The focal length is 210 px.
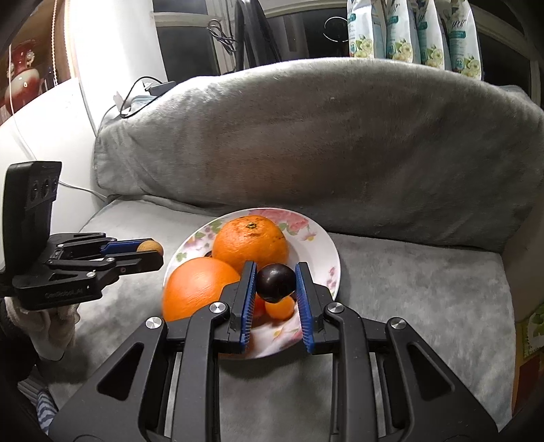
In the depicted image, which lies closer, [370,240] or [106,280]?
[106,280]

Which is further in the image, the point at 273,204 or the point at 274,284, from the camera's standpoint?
the point at 273,204

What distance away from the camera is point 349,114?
0.160 m

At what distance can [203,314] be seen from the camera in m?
0.073

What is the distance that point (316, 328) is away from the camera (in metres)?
0.071

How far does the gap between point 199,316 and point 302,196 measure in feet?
0.608

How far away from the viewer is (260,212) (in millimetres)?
259

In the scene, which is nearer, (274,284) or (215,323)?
(215,323)

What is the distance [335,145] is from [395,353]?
175 millimetres

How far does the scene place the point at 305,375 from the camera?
0.423 ft

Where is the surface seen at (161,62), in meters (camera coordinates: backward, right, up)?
(-0.498, -0.382, 0.519)

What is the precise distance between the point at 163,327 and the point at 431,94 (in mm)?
232

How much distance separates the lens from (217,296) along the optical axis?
114 millimetres

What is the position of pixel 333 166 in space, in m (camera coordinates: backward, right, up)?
(-0.198, 0.059, 0.048)

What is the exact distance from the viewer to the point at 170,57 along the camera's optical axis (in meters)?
0.605

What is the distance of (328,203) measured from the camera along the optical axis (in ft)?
0.757

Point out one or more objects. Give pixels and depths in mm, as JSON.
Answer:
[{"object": "small orange fruit", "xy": [279, 307], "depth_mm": 156}, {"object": "charger", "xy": [152, 90], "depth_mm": 326}, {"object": "flowered white plate", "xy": [326, 244], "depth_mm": 200}, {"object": "blanket-covered bolster", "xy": [322, 142], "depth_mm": 186}, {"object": "dark purple plum", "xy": [275, 282], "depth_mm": 114}]

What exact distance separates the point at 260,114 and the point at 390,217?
173 millimetres
